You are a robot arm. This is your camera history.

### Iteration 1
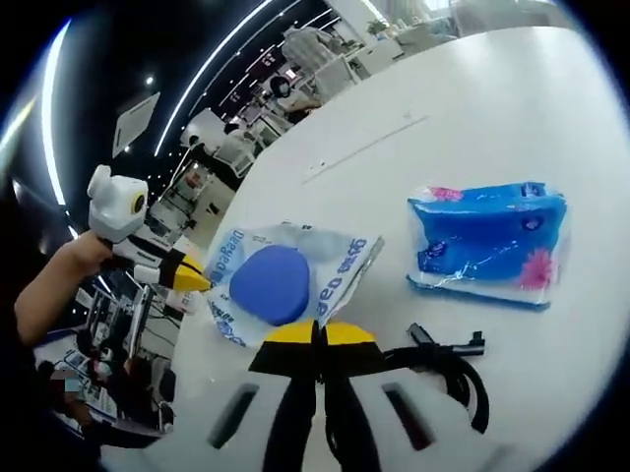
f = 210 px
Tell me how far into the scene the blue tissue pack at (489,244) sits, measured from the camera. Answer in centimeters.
approx. 11.6 cm
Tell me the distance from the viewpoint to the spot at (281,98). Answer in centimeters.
approx. 205.3 cm
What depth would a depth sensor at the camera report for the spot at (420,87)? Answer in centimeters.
approx. 35.0 cm
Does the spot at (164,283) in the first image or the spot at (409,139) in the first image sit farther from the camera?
the spot at (409,139) in the first image
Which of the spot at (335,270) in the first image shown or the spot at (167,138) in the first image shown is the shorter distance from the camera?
the spot at (335,270) in the first image shown

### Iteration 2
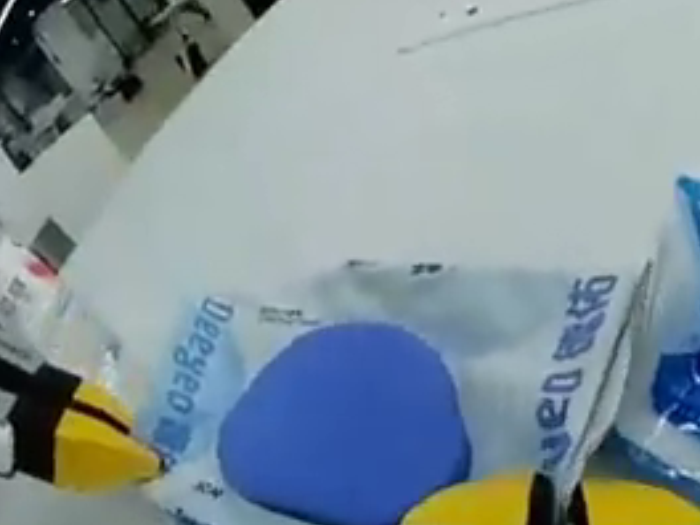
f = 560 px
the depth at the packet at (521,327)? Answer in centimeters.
approx. 15.9 cm
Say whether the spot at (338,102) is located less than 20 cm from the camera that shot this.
no
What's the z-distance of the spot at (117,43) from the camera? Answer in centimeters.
approx. 520.3 cm

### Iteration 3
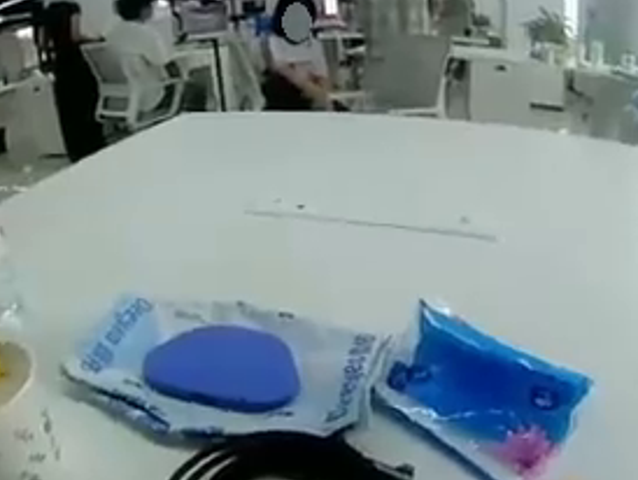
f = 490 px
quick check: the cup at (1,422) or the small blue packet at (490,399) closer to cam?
the cup
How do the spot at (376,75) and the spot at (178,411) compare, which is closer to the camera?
the spot at (178,411)
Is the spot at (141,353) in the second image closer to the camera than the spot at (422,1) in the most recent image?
yes

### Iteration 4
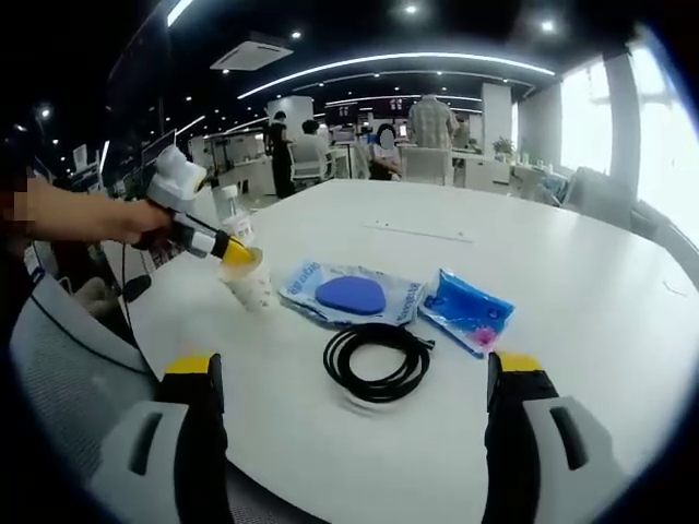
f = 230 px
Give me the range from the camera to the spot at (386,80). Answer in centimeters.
approx. 428.3 cm
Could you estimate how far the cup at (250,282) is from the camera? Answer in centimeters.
approx. 27.4 cm
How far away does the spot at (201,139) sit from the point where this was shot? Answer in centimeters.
approx. 441.7 cm
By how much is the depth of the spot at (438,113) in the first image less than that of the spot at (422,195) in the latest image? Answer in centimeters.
59.3 cm

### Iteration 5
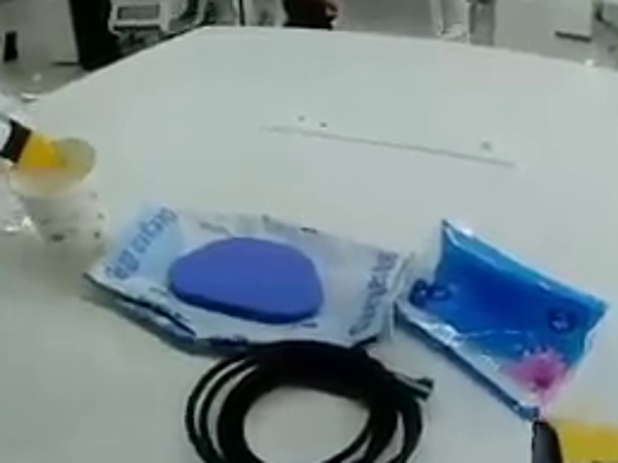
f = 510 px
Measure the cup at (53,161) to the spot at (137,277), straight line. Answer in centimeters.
approx. 10.9 cm
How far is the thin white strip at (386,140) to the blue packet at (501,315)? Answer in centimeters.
approx. 31.4 cm
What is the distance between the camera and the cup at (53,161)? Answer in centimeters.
approx. 34.3 cm
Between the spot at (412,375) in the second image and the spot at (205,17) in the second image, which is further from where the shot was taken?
the spot at (205,17) in the second image
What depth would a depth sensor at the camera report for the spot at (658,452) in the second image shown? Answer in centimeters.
approx. 11.7 cm
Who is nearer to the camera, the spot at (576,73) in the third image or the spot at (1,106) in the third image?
the spot at (576,73) in the third image
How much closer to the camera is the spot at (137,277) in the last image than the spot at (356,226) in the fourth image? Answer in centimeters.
26.2 cm
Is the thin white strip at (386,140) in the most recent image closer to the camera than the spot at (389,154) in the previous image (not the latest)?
yes
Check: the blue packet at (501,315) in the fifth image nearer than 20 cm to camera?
no
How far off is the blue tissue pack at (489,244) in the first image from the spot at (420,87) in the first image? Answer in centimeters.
approx. 43.1 cm
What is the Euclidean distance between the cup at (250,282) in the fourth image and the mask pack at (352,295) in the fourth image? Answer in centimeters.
approx. 15.2 cm
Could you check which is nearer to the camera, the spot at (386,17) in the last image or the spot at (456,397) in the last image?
the spot at (456,397) in the last image
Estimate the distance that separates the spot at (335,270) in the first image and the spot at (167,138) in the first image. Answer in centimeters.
approx. 631.3 cm
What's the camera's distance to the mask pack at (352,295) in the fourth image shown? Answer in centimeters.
approx. 34.8 cm
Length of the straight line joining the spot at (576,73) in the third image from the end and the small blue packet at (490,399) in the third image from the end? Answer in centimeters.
approx. 321.8 cm
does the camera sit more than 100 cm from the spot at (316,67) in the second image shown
no
